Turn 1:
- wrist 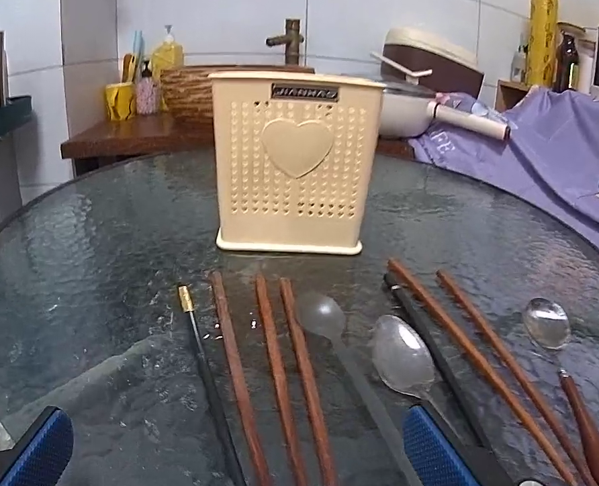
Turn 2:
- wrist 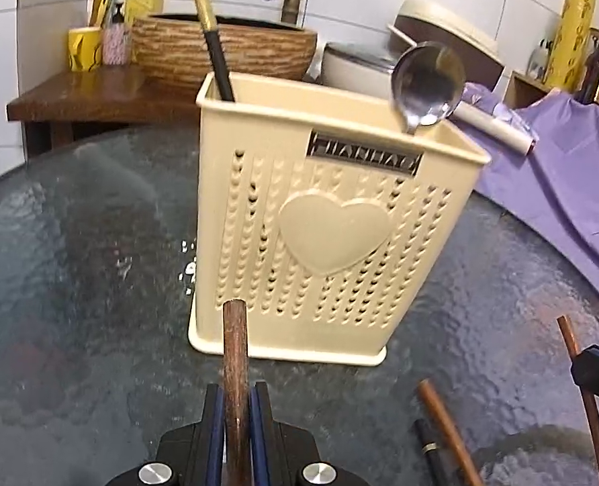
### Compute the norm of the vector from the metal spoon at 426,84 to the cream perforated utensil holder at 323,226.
10.6 centimeters

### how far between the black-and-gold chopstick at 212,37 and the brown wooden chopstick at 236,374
17.3 centimeters

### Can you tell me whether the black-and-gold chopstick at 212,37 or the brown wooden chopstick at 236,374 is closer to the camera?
the brown wooden chopstick

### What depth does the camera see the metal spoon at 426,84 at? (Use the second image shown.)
21.7 centimeters

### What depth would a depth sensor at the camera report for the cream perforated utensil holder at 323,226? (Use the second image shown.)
19.9 centimeters

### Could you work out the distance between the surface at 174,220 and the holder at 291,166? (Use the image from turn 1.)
15.9 centimeters

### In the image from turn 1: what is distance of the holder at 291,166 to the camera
34.1 centimeters

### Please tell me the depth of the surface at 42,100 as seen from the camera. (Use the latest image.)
62.7 centimeters

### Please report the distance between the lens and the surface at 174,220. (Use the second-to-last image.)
42.9 centimeters

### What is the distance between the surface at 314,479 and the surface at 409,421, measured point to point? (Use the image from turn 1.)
8.8 centimeters

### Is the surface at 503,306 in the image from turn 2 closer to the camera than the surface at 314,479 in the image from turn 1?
no

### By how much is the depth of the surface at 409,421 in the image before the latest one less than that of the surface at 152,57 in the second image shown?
57.8 centimeters

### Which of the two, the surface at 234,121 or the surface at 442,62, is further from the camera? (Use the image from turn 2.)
the surface at 442,62

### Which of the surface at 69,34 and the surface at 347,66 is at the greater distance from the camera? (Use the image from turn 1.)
the surface at 347,66

